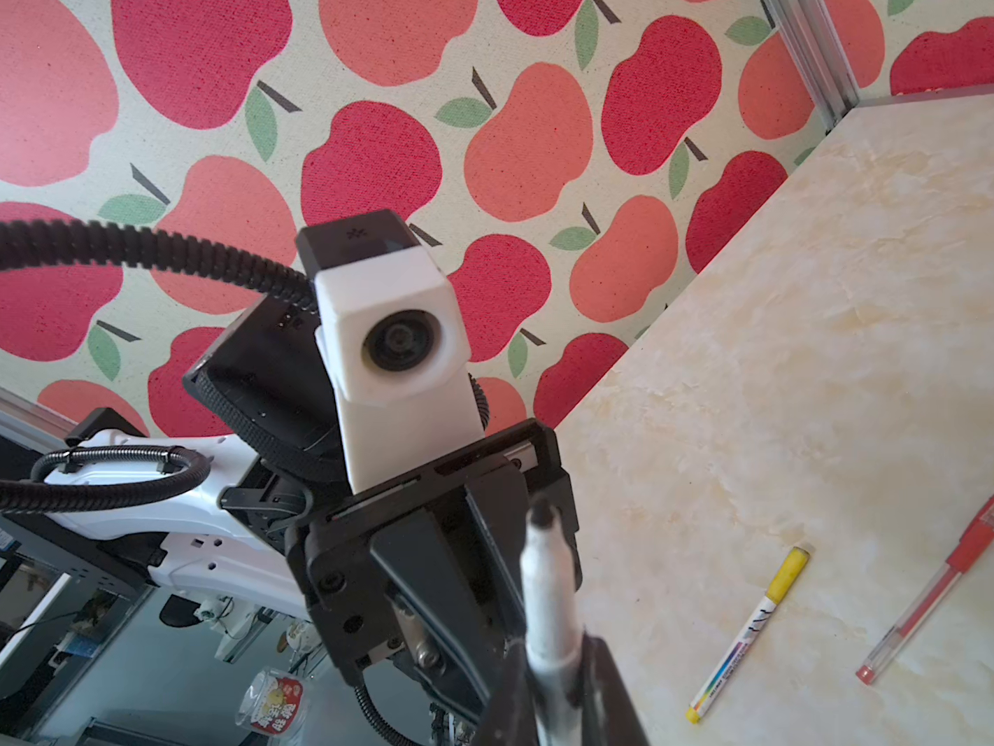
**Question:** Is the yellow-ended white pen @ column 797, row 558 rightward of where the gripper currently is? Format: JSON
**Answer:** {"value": true}

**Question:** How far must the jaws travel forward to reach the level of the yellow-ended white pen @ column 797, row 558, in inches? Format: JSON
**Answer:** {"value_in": 7.9}

